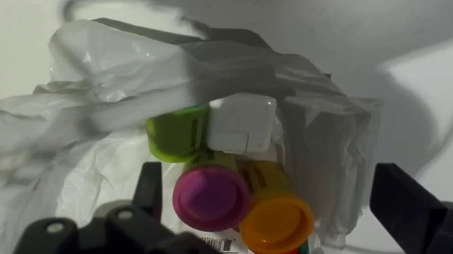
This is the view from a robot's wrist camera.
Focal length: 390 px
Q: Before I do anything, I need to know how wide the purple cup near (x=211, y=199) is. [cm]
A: ~5.0 cm
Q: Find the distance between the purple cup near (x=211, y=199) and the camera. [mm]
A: ~259 mm
